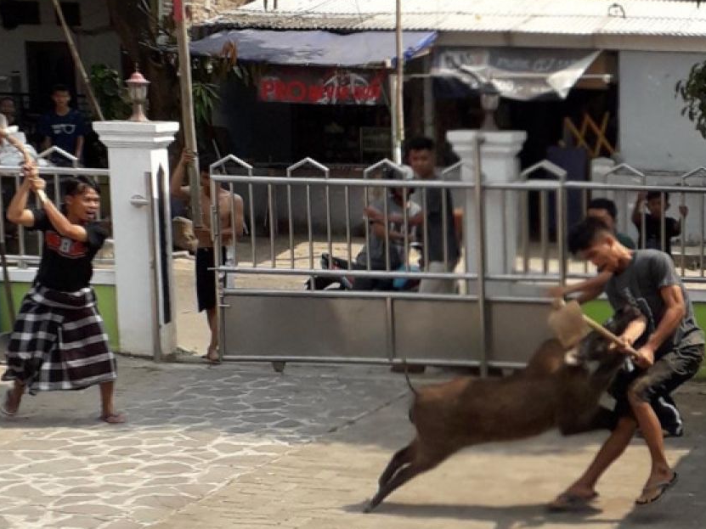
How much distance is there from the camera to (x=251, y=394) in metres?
10.7

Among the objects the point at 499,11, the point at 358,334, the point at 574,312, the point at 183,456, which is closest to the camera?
the point at 574,312

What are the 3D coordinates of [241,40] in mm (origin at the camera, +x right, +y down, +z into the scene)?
(-1410, -2840, 20179)

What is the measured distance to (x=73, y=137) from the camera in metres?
18.8

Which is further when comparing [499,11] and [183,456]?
[499,11]

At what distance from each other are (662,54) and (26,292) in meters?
9.91

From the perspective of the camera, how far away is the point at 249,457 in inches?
359

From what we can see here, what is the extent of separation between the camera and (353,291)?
36.2 feet

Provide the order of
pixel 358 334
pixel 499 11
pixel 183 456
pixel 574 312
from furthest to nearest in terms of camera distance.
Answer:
pixel 499 11, pixel 358 334, pixel 183 456, pixel 574 312

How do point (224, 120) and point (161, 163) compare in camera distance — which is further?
point (224, 120)

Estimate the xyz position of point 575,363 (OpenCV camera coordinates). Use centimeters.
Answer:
(106, 47, 758)

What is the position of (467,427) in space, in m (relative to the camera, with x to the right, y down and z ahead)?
(0.56, 0.79, 7.72)

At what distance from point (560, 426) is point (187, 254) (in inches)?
237

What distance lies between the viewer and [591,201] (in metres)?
10.1

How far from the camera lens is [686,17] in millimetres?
19310

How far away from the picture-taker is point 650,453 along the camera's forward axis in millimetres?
7946

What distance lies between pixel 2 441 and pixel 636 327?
13.1 feet

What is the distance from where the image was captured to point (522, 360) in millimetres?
10497

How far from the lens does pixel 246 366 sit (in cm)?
1143

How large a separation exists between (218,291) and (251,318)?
300 mm

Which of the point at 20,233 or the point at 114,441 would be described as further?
the point at 20,233

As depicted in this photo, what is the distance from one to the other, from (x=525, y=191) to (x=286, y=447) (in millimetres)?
2368

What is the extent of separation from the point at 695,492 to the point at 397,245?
3423mm
